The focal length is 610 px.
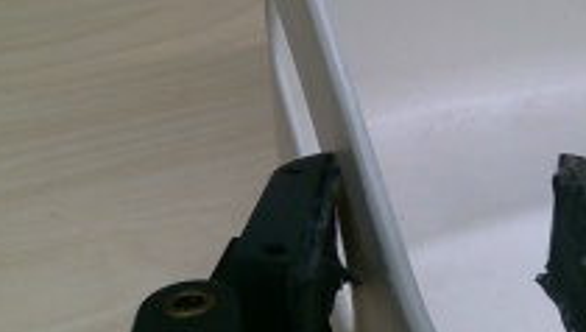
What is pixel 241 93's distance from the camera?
27.8 centimetres

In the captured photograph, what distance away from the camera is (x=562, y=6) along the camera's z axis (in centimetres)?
24.6

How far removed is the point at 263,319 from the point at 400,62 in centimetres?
19.3

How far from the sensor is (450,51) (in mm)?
250

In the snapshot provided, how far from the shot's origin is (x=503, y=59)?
256 mm

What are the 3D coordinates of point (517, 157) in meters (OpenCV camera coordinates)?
(0.095, -0.004, 0.245)

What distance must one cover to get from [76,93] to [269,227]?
8.62 inches

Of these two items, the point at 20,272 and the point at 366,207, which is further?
the point at 20,272

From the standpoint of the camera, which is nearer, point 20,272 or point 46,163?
point 20,272

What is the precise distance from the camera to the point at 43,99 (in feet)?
0.909

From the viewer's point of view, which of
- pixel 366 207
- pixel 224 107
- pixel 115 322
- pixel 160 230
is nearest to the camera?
pixel 366 207

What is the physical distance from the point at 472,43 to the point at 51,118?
0.586ft

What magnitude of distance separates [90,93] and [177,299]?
0.224 m

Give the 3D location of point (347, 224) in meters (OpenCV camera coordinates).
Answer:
(0.010, 0.010, 0.103)

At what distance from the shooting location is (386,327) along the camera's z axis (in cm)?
9.0

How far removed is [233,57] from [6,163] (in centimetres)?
10.2

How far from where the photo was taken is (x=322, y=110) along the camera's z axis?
4.42 inches

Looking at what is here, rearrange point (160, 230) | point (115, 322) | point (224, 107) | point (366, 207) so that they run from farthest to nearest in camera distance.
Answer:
point (224, 107) → point (160, 230) → point (115, 322) → point (366, 207)

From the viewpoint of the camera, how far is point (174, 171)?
25.4 cm

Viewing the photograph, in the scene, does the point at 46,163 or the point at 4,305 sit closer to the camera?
the point at 4,305

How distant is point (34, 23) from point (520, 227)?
0.238 meters

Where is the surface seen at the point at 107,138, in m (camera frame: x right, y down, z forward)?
(-0.074, -0.011, 0.265)

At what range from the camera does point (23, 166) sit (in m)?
0.257
